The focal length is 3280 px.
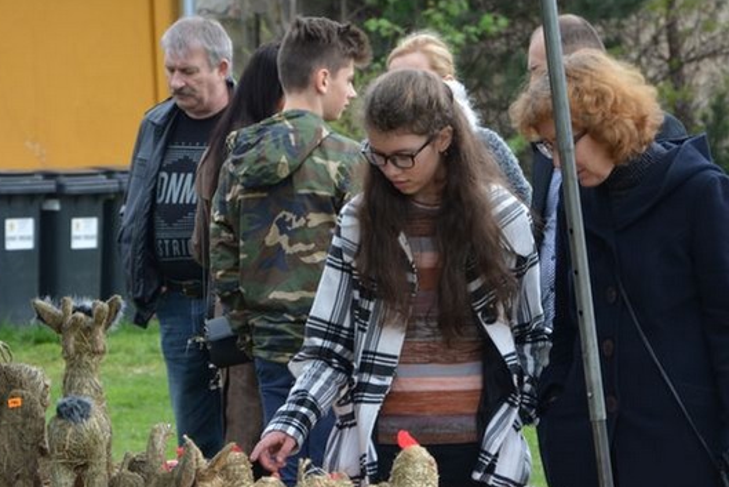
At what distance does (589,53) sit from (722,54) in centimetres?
3133

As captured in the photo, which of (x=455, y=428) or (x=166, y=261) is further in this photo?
(x=166, y=261)

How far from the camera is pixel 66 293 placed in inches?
912

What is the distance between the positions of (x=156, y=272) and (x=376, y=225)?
11.1 ft

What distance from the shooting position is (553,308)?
7.98 metres

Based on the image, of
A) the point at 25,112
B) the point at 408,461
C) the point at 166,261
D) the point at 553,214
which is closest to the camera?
the point at 408,461

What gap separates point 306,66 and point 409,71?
5.31 ft

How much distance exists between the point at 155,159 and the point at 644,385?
3550 millimetres

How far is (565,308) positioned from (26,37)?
633 inches

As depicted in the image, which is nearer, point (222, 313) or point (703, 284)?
point (703, 284)

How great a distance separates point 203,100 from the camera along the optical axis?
10663 millimetres

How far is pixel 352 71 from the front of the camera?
9395 mm

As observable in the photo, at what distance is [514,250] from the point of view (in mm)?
7551

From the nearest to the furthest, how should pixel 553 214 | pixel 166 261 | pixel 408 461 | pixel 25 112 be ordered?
pixel 408 461
pixel 553 214
pixel 166 261
pixel 25 112

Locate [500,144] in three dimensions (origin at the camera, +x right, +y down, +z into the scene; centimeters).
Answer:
(39, -29, 949)

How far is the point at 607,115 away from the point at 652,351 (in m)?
0.55

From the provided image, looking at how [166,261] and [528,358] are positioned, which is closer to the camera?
[528,358]

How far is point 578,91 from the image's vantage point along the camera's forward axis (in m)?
7.51

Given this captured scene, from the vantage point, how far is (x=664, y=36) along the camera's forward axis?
38.9 metres

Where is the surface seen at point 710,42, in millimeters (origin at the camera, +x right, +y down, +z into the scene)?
(4088, -2377, 38852)

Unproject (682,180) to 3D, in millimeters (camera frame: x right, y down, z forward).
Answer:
(725, -144, 7481)

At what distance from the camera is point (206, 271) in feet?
33.9

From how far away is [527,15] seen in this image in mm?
35944
